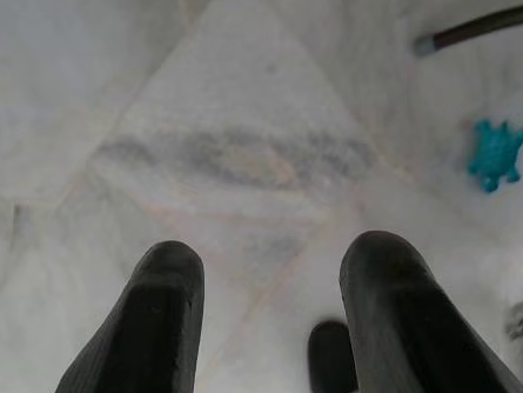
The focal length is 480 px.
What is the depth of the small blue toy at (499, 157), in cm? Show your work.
True size ≈ 8.8 cm
Opposite edges: (494, 190), (505, 121)
Size in the image = sqrt((505 - 494)^2 + (190 - 121)^2) = 70 px
Distance = focal length * true size / size in the image = 480 * 8.8 / 70 = 60.3 cm
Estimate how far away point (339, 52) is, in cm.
64.0
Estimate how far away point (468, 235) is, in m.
0.62
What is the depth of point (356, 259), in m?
0.10
